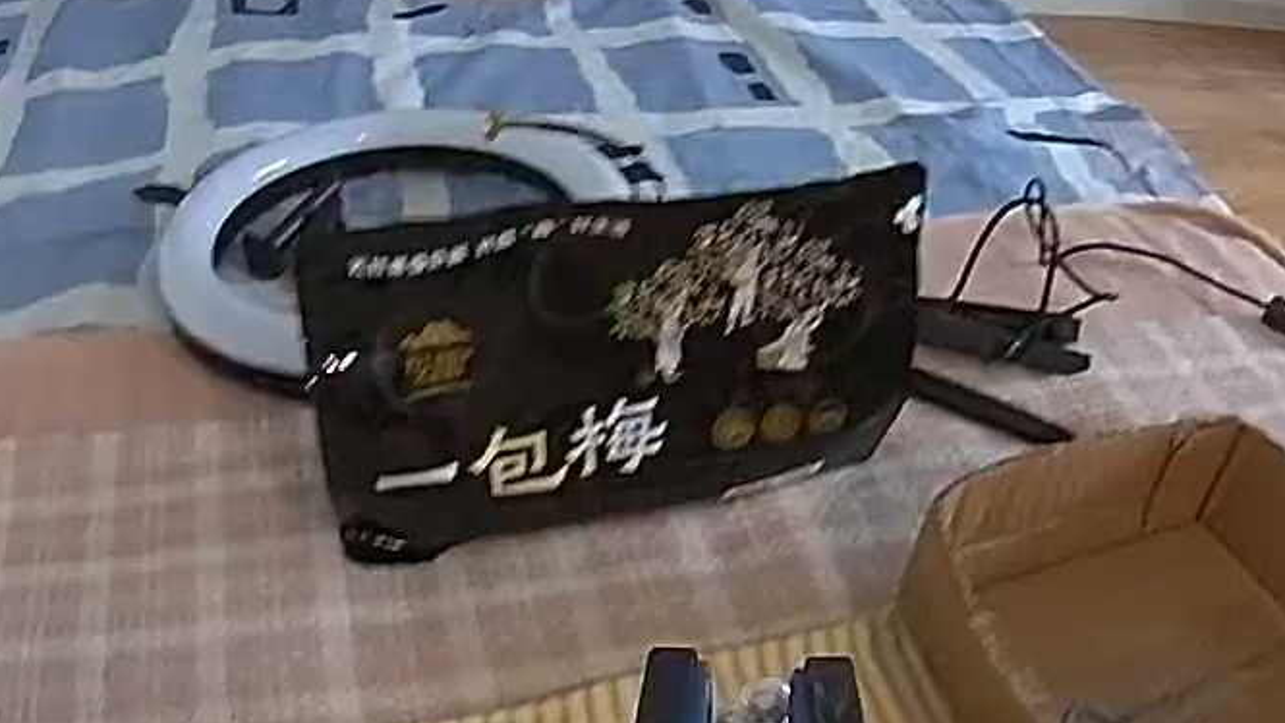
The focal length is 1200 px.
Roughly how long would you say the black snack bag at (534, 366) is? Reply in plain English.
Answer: Around 9.2 inches long.
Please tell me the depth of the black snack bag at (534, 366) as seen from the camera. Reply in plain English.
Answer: Estimated at 16.6 inches.
